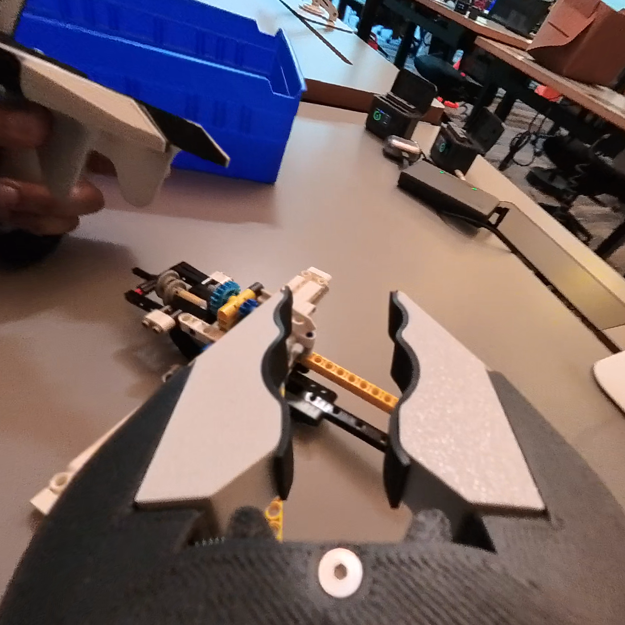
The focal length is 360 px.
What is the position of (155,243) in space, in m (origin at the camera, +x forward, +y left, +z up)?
(0.306, 0.125, 0.055)

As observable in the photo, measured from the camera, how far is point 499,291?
14.94 inches

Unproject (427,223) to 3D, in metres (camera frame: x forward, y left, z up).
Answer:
(0.445, -0.147, 0.110)

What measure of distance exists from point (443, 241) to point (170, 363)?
1.095 ft

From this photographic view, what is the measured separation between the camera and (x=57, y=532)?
6.0 cm

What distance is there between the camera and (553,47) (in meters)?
1.68

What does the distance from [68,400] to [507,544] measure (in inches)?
8.78

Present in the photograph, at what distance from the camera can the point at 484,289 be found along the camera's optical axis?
0.38 metres

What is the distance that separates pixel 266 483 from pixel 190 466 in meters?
0.01

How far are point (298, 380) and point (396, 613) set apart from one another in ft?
0.60

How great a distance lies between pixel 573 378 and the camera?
31.1 centimetres

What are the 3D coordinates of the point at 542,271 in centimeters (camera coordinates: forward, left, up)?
(43.5, -29.5, 5.0)

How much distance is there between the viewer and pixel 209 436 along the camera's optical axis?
0.07 meters

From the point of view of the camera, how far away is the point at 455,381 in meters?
0.09

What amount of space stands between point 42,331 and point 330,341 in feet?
0.60

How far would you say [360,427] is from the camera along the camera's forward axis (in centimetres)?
20.8

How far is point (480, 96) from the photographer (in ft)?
7.23
